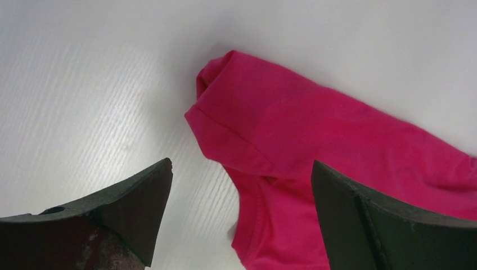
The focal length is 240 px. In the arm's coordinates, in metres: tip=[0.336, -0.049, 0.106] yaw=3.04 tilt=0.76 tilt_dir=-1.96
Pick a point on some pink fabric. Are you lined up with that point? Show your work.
Pink fabric: pixel (272, 122)
Where the gripper would land if lowered straight down: (217, 141)
Error right in the image: about 0.057 m
Error up in the image: about 0.017 m
Image right, in the arm's axes = (cos(yaw), sin(yaw)) = (cos(3.04), sin(3.04)) = (-0.995, 0.101)
Image up, in the arm's axes = (-sin(yaw), cos(yaw)) = (-0.101, -0.995)
Move = error right * image right + error up * image up = 0.057 * (-0.995, 0.101) + 0.017 * (-0.101, -0.995) = (-0.058, -0.011) m
Target = tip + move = (0.336, -0.049) + (-0.058, -0.011) = (0.278, -0.060) m
Distance to move = sqrt((-0.058)^2 + (-0.011)^2) = 0.059 m
Lined up (within 0.02 m)? 0.059 >= 0.02, so no
